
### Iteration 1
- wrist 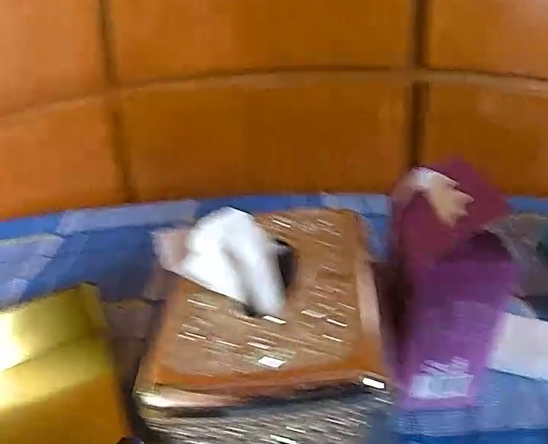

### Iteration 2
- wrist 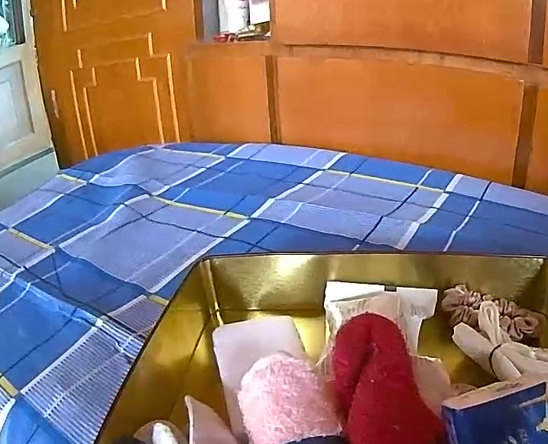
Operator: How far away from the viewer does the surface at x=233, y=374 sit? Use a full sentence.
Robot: The surface at x=233, y=374 sits 11 in from the camera.
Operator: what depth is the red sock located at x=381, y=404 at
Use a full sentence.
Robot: In this image, the depth of the red sock located at x=381, y=404 is roughly 8 in.
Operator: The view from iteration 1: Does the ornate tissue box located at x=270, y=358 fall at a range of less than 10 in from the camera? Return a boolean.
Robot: True
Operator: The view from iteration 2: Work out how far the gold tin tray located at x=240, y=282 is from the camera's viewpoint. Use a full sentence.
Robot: Looking through the camera, the gold tin tray located at x=240, y=282 is about 14 in away.
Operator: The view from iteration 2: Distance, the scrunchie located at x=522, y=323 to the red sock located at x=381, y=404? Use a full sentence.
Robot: The real-world distance between the scrunchie located at x=522, y=323 and the red sock located at x=381, y=404 is approximately 6 in.
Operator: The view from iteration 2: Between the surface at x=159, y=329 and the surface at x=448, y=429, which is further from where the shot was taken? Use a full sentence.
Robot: Of the pair the surface at x=448, y=429 and the surface at x=159, y=329, the one farther out is the surface at x=159, y=329.
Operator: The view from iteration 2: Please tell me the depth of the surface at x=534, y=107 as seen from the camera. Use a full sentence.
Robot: The estimated depth of the surface at x=534, y=107 from the camera is 20 in.
